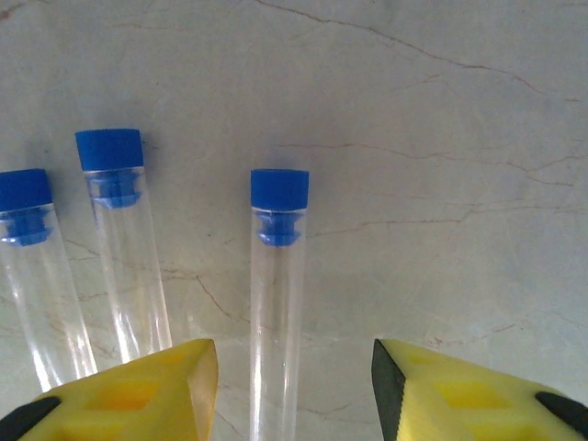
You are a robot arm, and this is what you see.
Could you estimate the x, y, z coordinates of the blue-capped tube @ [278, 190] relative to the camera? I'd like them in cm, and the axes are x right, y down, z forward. [-0.3, -0.8, 9.8]
